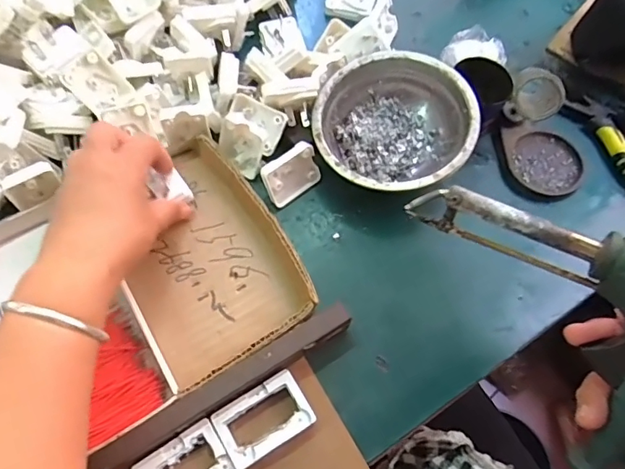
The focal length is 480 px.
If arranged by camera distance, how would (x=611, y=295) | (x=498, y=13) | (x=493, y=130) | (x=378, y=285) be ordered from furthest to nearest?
(x=498, y=13)
(x=493, y=130)
(x=378, y=285)
(x=611, y=295)

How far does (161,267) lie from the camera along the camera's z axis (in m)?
0.36

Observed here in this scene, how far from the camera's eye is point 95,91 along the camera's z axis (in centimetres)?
38.5

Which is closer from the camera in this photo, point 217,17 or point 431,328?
point 431,328

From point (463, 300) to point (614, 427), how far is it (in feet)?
0.43

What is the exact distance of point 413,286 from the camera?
385 millimetres

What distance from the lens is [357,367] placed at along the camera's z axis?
0.35 metres

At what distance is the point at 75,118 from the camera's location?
37.7 centimetres

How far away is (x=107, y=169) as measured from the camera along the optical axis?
1.015 feet

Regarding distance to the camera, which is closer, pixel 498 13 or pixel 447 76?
pixel 447 76

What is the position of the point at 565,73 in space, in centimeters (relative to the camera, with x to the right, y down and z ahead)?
(23.8, -15.1, 46.1)

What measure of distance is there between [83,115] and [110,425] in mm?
238

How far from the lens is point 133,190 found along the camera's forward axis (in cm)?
31.2

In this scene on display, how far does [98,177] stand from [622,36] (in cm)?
43.2

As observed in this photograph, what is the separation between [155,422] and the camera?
30.5 centimetres

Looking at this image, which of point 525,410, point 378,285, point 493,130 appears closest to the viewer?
point 378,285

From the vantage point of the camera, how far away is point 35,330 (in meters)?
0.24

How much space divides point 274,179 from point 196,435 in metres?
0.20

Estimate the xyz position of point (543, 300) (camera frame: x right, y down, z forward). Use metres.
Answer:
(0.176, 0.050, 0.373)

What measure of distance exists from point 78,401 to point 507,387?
955mm

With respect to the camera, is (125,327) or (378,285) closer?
(125,327)

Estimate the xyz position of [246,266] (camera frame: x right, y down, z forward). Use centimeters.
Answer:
(-5.2, 2.5, 36.9)

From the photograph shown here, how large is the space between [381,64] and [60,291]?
0.31m
